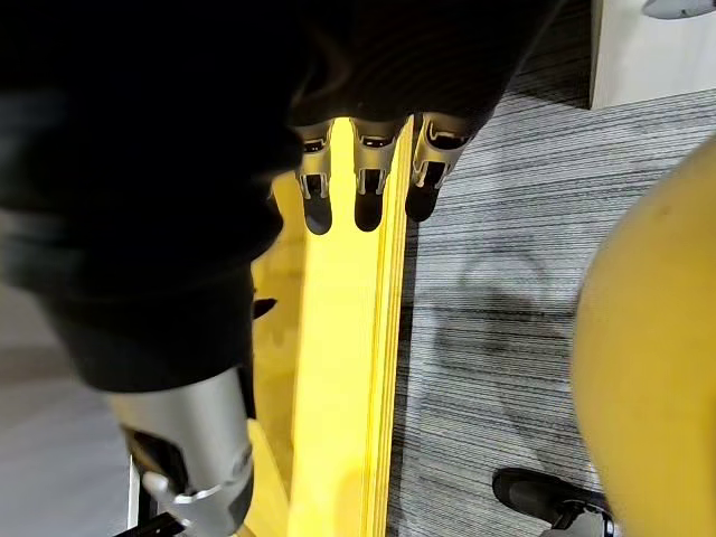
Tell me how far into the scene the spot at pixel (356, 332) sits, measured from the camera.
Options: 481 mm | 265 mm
481 mm
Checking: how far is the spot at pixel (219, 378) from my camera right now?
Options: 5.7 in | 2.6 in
2.6 in
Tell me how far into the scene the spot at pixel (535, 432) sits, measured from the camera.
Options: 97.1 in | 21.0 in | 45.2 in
21.0 in
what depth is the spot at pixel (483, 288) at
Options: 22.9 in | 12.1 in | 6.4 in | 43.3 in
22.9 in
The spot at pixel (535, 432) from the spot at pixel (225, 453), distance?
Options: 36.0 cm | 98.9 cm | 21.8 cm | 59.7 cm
59.7 cm
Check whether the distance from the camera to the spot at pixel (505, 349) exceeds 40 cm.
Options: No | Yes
Yes
